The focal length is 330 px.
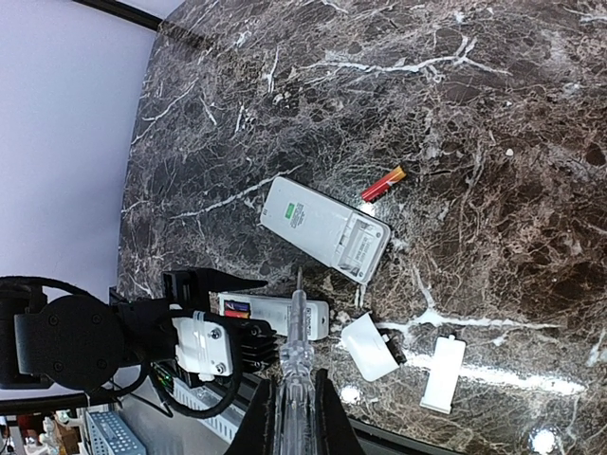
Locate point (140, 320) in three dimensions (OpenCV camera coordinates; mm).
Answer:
(-122, 74, 232)

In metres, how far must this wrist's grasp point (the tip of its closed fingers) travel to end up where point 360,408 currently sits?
0.21

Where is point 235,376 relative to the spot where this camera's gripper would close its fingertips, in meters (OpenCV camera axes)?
(-0.039, 0.047, 0.105)

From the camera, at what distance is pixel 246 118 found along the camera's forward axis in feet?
1.32

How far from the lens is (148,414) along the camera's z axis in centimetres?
54.3

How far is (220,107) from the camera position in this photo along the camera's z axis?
0.44 m

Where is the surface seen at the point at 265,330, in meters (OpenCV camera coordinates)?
(-0.019, 0.067, 0.205)

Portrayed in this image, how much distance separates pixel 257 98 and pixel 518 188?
0.32m

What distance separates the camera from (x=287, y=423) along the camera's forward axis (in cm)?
6.8

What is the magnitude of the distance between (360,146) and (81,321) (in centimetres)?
26.3

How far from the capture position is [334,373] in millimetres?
287

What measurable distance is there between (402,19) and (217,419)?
0.54 metres

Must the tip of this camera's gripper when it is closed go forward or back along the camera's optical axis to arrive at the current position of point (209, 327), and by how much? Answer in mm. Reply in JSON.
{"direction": "forward", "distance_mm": 114}

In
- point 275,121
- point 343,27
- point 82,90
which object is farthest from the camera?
point 82,90

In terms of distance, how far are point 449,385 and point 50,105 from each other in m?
0.86

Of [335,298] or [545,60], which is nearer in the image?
[545,60]

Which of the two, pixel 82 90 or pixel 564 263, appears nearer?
pixel 564 263

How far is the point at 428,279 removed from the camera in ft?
0.79

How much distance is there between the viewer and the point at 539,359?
0.17m

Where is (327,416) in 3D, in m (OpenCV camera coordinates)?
(0.008, 0.045, 0.069)

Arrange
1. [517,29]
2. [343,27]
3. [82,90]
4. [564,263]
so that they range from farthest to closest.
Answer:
[82,90] > [343,27] > [517,29] > [564,263]

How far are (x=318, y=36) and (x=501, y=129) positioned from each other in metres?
0.23

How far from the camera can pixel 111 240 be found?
69.6 centimetres

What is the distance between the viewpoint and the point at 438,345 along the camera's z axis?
226mm

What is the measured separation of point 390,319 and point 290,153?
200mm

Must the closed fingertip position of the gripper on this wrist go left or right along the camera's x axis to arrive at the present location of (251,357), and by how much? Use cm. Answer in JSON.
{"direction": "left", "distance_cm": 2.8}

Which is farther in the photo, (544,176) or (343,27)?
(343,27)
